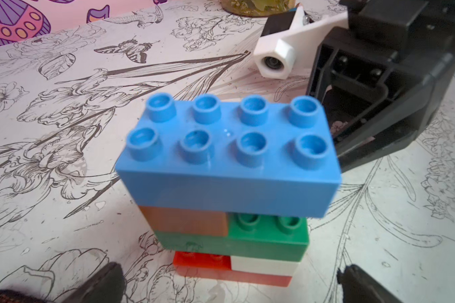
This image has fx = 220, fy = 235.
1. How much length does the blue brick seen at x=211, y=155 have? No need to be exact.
Somewhere around 6 cm.
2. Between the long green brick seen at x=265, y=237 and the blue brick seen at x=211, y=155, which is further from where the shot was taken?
The long green brick lies farther out.
